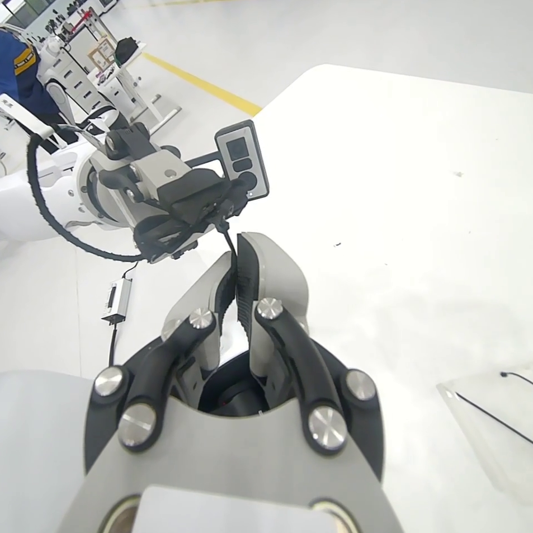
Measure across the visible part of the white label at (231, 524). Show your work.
Physical size ≈ 3.6 cm
Edge pixels: (134, 524), (334, 524)
Size in the image = 334 − 134 = 200 px
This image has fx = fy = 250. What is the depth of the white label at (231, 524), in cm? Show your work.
Distance = focal length × physical size ÷ size in the image = 250 × 3.6 ÷ 200 = 4.5 cm
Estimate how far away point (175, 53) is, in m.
3.583
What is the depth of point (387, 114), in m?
0.506
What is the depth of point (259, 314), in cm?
8.6
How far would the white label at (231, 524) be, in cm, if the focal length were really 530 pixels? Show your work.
Distance = focal length × physical size ÷ size in the image = 530 × 3.6 ÷ 200 = 9.5 cm
